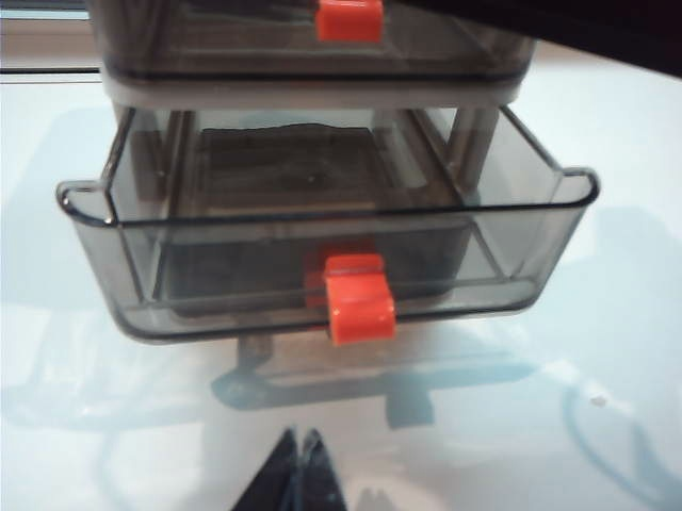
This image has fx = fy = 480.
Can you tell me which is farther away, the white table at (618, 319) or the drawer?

The white table.

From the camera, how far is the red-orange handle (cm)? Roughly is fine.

12 centimeters.

